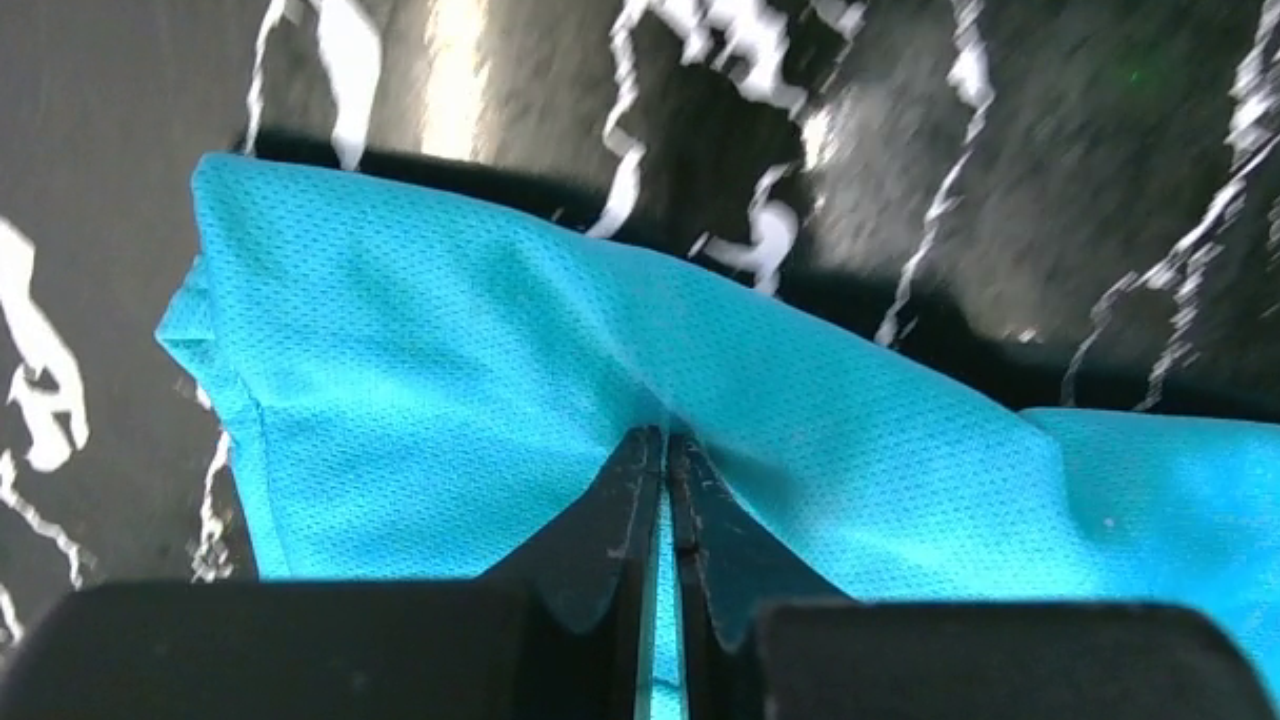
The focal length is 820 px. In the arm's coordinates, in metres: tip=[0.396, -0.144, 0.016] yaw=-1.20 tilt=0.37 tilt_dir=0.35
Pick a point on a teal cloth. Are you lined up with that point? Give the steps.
Teal cloth: at (424, 365)
Where the gripper would land: (666, 435)
Offset right in the picture ≈ -0.039 m
Offset up in the picture ≈ 0.022 m
Picture right, in the arm's axes = (cos(yaw), sin(yaw)) = (cos(-1.20), sin(-1.20)) = (0.362, -0.932)
Picture up, in the arm's axes = (-sin(yaw), cos(yaw)) = (0.932, 0.362)
Move = offset right · picture right + offset up · picture up = -0.039 · (0.362, -0.932) + 0.022 · (0.932, 0.362) = (0.006, 0.044) m
New position = tip + move = (0.396, -0.144) + (0.006, 0.044) = (0.402, -0.100) m
Length of the move = √(0.006² + 0.044²) = 0.044 m
Lined up (within 0.02 m)? 0.044 ≥ 0.02, so no
